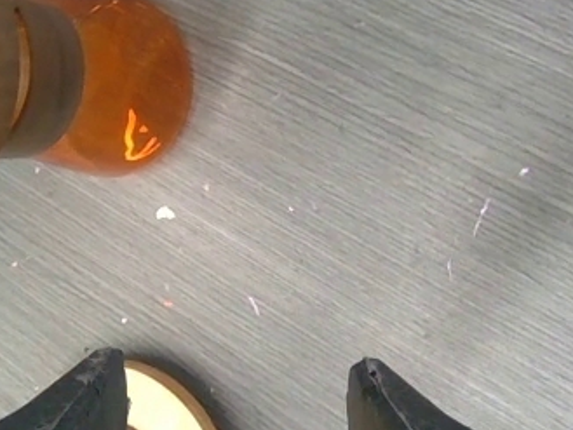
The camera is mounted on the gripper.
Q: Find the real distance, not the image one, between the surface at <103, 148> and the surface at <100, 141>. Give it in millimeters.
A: 7 mm.
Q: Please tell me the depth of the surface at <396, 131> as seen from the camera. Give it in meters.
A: 0.333 m.
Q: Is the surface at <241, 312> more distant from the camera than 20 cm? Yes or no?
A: Yes.
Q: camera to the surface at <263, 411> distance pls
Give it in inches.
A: 14.5 in.
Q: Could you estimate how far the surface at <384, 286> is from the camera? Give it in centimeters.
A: 34.0 cm.
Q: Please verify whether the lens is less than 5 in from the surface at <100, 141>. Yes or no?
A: No.
